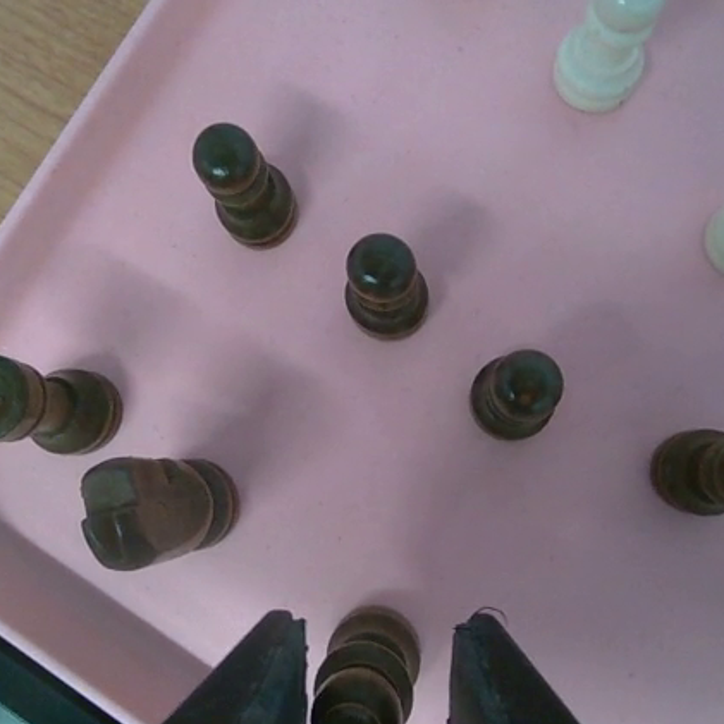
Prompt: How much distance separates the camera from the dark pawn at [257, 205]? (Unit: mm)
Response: 119 mm

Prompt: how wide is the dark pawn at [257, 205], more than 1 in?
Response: no

